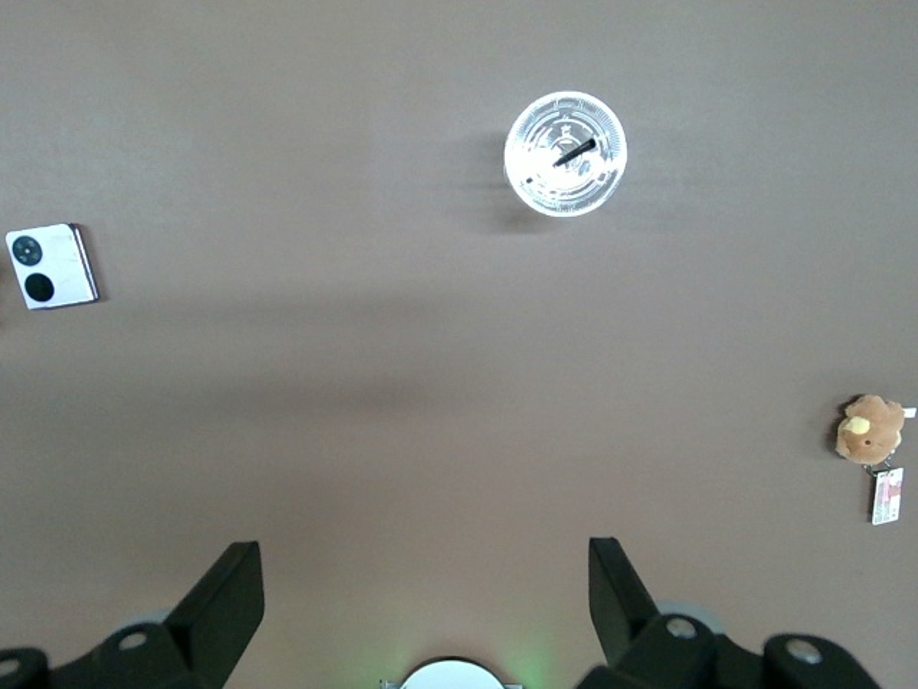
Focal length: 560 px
1. How much is the width of the phone?
83 millimetres
2. Tell me how far into the scene the phone sits, measured from the camera.
608 millimetres
